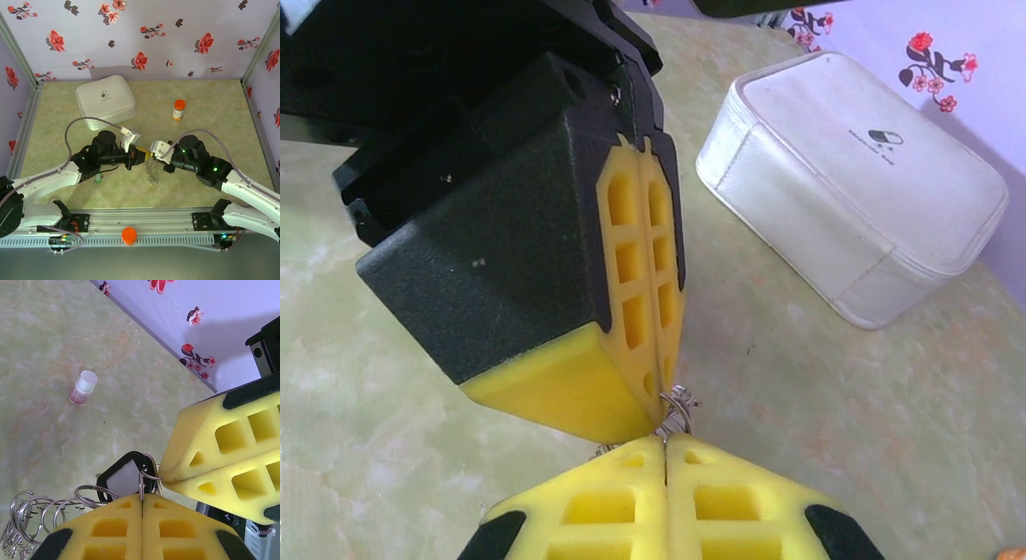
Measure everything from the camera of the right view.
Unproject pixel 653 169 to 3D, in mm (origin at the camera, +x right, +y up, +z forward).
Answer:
(-1, 25, 104)

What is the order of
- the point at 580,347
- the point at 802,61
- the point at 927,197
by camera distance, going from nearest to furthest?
the point at 580,347 → the point at 927,197 → the point at 802,61

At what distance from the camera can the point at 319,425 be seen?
24.8 cm

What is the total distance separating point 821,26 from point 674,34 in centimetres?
27.5

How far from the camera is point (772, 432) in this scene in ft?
1.087

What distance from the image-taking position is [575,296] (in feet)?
0.248

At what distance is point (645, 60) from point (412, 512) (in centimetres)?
25.1

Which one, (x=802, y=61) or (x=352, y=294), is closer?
(x=352, y=294)

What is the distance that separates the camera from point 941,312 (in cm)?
46.5

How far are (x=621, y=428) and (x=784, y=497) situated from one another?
0.139 ft

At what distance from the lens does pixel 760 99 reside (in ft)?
1.331

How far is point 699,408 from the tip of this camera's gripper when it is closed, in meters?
0.240

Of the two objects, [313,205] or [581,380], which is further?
[313,205]

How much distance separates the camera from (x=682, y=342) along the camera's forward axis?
35.0 cm

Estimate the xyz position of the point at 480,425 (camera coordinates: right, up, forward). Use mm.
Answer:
(-107, -87, 274)

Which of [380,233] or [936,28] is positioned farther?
[936,28]

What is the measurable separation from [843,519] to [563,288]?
54 millimetres

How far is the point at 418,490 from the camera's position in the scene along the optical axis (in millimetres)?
246

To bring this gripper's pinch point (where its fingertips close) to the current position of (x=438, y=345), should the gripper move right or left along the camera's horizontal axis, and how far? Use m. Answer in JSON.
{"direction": "left", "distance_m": 0.045}

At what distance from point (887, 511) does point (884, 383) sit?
0.349ft

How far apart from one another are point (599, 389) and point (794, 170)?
340 mm

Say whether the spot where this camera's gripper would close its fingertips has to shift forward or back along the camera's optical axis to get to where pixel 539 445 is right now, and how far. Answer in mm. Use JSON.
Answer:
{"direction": "forward", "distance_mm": 185}

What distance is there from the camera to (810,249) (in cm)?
40.3

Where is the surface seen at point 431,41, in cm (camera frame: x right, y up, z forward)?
(-3.4, 3.6, 6.8)

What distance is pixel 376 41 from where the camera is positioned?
0.211ft

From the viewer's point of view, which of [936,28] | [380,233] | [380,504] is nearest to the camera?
[380,233]

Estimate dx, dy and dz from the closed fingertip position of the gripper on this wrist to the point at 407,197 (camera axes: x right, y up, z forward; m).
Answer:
(-0.054, 0.054, 0.002)
